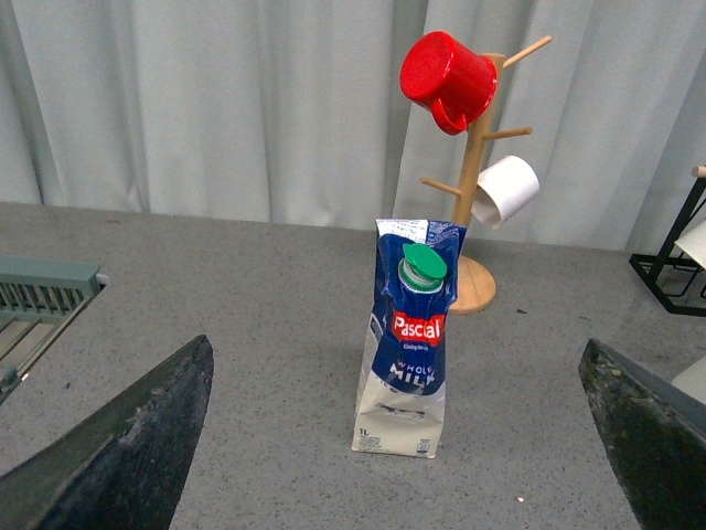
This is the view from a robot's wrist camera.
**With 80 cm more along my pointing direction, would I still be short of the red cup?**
nope

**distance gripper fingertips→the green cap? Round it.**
From the fingertips, the distance to the green cap comes to 19 cm.

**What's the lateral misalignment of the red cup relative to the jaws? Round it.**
The lateral shift required before the jaws line up with the red cup is 8 cm to the right.

